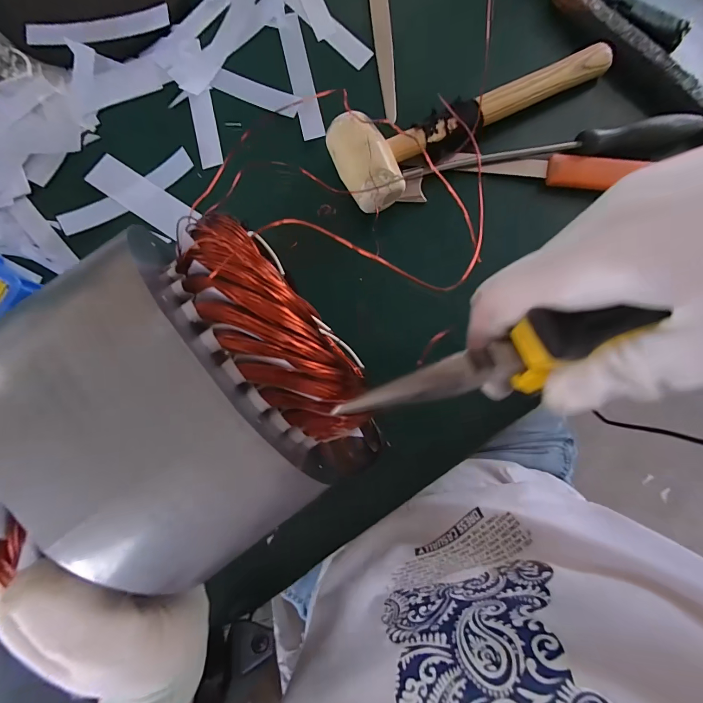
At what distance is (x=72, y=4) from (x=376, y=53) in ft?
0.937

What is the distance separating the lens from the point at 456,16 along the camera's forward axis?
0.329m

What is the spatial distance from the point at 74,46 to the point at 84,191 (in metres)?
0.122

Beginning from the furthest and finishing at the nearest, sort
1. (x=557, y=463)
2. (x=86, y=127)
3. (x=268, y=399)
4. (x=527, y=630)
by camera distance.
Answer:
(x=557, y=463)
(x=86, y=127)
(x=527, y=630)
(x=268, y=399)

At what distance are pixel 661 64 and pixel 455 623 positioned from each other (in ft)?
1.545

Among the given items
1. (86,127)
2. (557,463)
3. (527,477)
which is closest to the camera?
(86,127)

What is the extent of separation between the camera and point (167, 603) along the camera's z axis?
0.498 feet

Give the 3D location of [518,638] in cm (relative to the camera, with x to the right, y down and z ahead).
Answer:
(8.3, 14.3, 17.0)

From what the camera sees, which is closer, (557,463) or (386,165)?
(386,165)

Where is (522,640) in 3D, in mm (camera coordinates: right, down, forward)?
(84, 142, 168)

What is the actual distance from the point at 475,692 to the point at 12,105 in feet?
1.826

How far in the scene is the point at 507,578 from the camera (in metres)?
0.226

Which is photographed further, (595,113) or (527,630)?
(595,113)

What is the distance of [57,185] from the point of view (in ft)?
1.024

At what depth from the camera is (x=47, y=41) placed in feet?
0.989

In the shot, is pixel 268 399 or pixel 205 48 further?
pixel 205 48

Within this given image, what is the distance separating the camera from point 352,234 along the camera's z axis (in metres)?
0.292

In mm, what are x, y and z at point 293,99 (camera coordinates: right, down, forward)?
(-54, -235, 319)

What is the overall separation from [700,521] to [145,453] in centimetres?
162.8

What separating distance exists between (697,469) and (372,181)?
1457 mm

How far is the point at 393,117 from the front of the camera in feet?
1.020

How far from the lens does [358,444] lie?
261mm

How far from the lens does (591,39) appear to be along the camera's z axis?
1.000 feet
